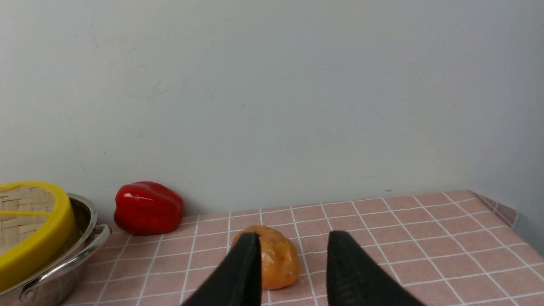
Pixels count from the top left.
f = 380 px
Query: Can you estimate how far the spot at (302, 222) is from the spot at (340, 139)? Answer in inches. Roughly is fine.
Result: Roughly 5 in
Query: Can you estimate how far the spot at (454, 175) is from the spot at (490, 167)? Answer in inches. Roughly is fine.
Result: Roughly 2 in
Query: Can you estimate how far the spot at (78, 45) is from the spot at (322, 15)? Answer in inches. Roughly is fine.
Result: Roughly 13 in
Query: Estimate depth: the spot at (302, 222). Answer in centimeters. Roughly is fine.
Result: Roughly 56 cm
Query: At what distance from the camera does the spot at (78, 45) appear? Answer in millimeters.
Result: Roughly 520 mm
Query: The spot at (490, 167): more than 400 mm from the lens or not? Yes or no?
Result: Yes
